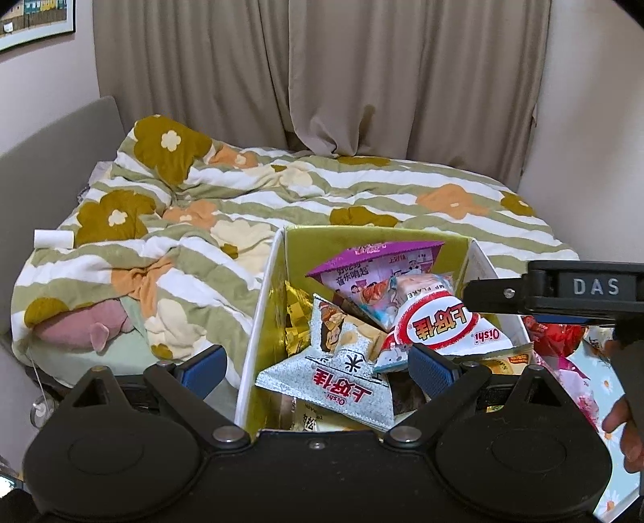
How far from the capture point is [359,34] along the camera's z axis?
90.1cm

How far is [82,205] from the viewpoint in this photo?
73.1 centimetres

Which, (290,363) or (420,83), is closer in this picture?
(290,363)

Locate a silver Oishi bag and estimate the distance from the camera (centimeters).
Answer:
(342,386), 20.8 centimeters

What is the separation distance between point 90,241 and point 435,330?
2.862 feet

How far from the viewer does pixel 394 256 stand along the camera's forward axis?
289 millimetres

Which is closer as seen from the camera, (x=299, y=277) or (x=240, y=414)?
(x=240, y=414)

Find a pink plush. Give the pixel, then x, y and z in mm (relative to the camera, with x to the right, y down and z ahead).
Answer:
(85,326), at (-529, 105, 529)

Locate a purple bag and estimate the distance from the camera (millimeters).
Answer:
(374, 262), 294 millimeters

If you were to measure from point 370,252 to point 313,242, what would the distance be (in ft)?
0.252

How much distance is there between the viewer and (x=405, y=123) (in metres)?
1.211

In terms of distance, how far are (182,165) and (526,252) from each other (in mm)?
1221

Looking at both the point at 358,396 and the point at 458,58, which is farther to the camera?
the point at 458,58

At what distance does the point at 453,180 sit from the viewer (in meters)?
1.070

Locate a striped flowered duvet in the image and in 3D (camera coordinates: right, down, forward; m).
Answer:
(282,193), at (-0.115, -0.285, 0.961)

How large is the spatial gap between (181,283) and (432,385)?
61.9cm

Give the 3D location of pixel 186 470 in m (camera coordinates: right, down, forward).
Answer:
(-0.025, 0.037, 0.046)

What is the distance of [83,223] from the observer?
0.688 meters

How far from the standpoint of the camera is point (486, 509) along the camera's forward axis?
3.5 centimetres

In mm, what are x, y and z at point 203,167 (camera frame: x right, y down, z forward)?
(-402, -398, 957)

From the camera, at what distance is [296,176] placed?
1013 mm
